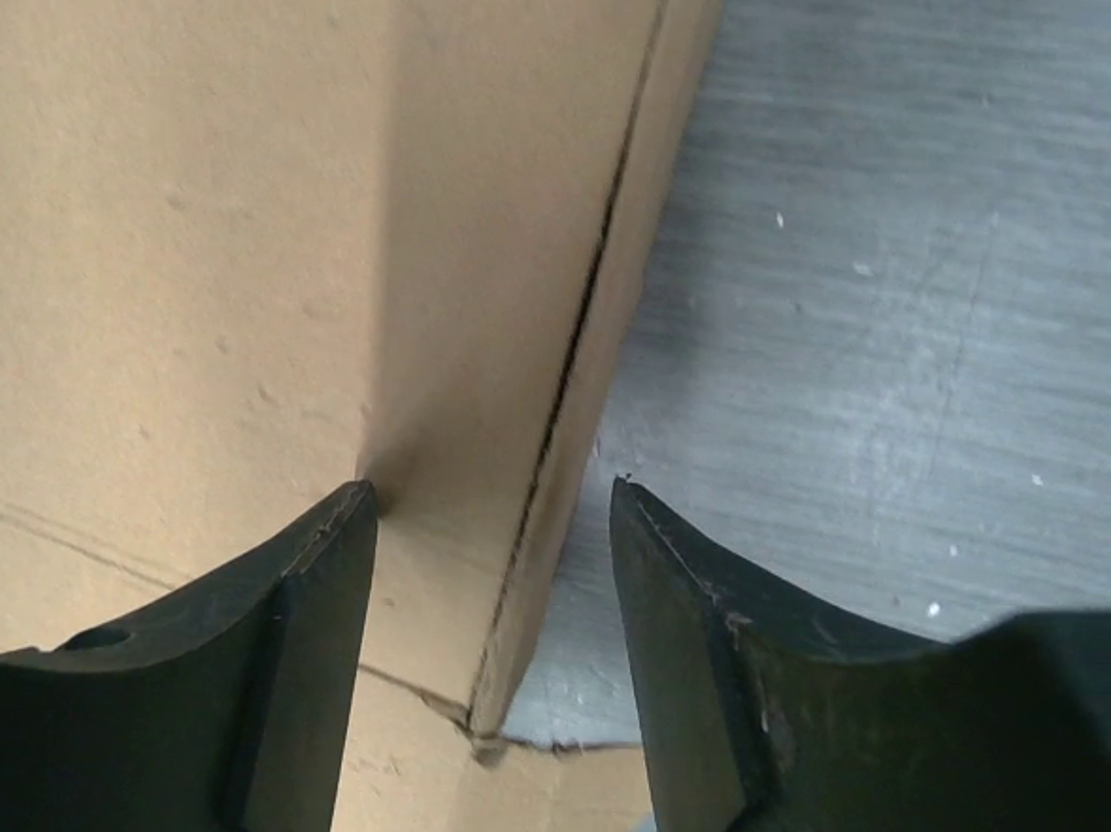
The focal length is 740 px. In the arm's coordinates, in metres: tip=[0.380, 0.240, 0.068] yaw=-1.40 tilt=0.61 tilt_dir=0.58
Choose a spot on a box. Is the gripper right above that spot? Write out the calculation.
Box: at (278, 219)
Where the gripper would land: (534, 422)
Error right in the picture ~ -0.066 m
Error up in the picture ~ 0.049 m
Picture right, in the arm's axes = (cos(yaw), sin(yaw)) = (cos(-1.40), sin(-1.40)) = (0.170, -0.985)
Picture up, in the arm's axes = (-sin(yaw), cos(yaw)) = (0.985, 0.170)
Move = error right * picture right + error up * picture up = -0.066 * (0.170, -0.985) + 0.049 * (0.985, 0.170) = (0.037, 0.073) m
New position = tip + move = (0.380, 0.240) + (0.037, 0.073) = (0.417, 0.313) m
Distance to move = sqrt(0.037**2 + 0.073**2) = 0.082 m
Lined up (within 0.02 m)? 0.082 >= 0.02, so no
